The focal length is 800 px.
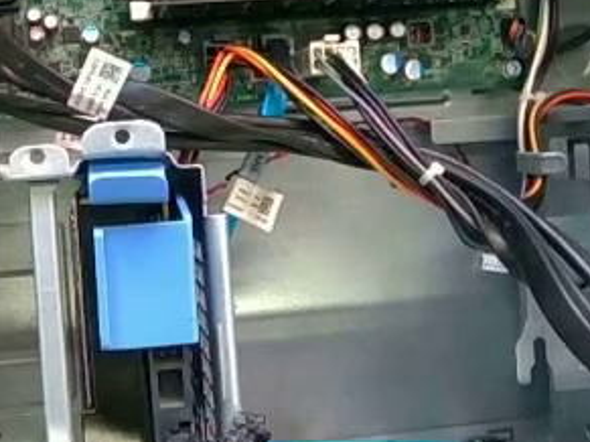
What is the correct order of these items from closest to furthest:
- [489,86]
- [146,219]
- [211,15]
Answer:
[146,219] → [211,15] → [489,86]

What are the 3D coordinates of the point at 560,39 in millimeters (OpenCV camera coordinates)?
(108, -76, 348)

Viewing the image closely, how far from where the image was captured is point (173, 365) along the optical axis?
0.175 metres

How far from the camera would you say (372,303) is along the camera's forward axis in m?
0.347

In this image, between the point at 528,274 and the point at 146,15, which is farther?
the point at 146,15

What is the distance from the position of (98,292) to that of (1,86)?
123 millimetres

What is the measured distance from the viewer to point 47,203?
16.4cm

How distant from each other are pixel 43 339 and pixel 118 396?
0.81 inches

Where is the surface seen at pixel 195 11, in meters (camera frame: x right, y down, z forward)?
(-0.036, -0.077, 0.289)

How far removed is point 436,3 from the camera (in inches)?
12.81

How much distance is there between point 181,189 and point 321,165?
0.540ft

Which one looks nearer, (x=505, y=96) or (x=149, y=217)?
(x=149, y=217)

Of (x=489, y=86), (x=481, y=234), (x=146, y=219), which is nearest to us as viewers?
(x=146, y=219)

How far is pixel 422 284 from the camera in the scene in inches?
13.87

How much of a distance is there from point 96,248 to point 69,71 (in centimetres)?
14.9

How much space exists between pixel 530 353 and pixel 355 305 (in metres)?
0.074

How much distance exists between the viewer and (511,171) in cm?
34.7

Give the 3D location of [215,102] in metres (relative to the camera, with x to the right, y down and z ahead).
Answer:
(-0.027, -0.041, 0.275)

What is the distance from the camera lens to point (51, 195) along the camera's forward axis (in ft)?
0.539

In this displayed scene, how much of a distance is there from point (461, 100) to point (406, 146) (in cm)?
8.3

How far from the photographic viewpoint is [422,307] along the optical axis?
35.3 centimetres

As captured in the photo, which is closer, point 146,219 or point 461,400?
point 146,219

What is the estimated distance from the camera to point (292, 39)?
1.006 ft
